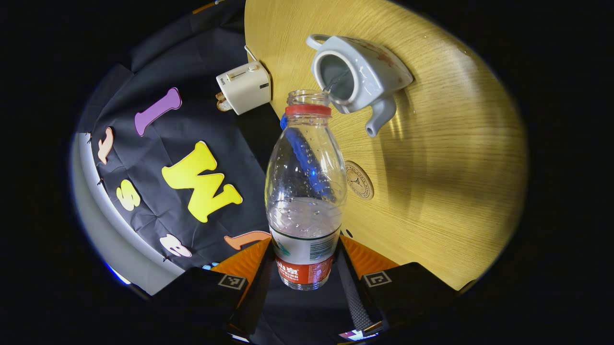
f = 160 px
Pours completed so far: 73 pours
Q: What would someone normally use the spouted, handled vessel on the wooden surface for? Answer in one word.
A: Pouring
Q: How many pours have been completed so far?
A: 73 pours
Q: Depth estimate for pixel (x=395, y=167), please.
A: Pixel (x=395, y=167) sits about 16.8cm away.
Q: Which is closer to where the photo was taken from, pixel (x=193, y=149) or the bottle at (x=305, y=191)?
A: the bottle at (x=305, y=191)
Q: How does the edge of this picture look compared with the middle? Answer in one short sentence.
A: The edges fade into black around a curved, fisheye-like view.
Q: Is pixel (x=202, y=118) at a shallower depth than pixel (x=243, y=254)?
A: No.
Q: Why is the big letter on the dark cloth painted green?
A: It isn't green; it's yellow.
